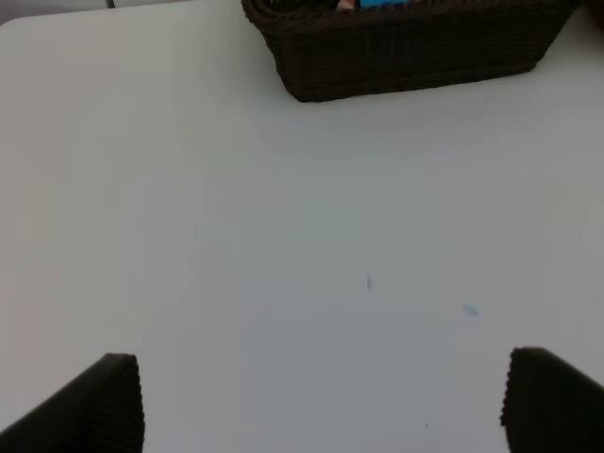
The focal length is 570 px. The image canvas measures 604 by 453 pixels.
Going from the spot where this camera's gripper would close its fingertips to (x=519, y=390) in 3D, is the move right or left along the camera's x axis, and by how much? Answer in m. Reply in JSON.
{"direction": "right", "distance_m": 0.039}

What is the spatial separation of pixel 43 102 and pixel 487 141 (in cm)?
38.9

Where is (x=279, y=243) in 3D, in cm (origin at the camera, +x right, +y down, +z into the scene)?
(-2.0, 1.0, 40.9)

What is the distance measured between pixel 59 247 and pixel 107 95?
17.1 centimetres

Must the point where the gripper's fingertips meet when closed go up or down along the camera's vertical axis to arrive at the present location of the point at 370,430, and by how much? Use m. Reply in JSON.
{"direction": "down", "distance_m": 0.083}

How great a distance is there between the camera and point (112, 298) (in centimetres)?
38.9

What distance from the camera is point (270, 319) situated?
0.371 metres

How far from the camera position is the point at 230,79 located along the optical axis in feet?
1.731

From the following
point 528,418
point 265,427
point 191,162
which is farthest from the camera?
point 191,162

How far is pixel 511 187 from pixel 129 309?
0.286 m

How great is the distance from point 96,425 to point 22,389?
295 millimetres

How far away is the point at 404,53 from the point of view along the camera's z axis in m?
0.457

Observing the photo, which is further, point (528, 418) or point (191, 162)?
point (191, 162)

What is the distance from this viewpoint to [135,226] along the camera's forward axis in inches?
16.83

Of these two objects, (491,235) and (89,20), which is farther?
(89,20)

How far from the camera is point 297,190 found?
0.440 meters

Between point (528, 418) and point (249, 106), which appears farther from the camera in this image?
point (249, 106)

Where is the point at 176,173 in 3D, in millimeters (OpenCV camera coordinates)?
(-104, -45, 459)

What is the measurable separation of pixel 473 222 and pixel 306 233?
119 millimetres

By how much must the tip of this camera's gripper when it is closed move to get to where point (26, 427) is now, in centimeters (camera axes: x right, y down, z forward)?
(-4.7, 0.0, -3.4)

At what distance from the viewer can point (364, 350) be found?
0.353 metres

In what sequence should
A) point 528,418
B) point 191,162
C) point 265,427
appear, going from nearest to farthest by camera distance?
point 528,418
point 265,427
point 191,162

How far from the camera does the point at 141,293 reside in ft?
1.280

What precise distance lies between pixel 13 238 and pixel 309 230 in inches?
8.59

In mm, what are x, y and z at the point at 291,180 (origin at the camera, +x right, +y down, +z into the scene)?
(-13, -38, 447)

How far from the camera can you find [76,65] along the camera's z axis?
0.553 meters

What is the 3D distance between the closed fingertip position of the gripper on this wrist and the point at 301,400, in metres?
0.224
